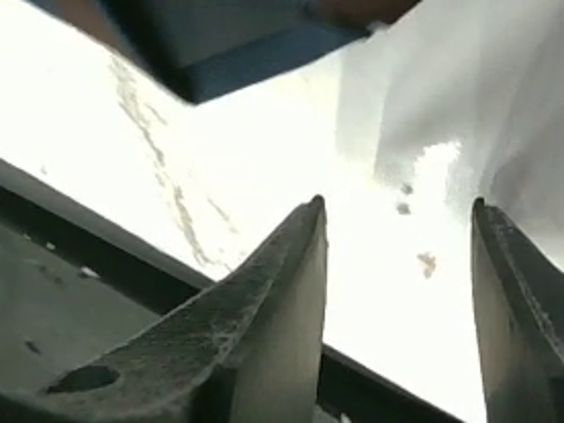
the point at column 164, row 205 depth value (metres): 0.213
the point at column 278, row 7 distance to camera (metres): 0.138
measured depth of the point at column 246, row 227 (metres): 0.197
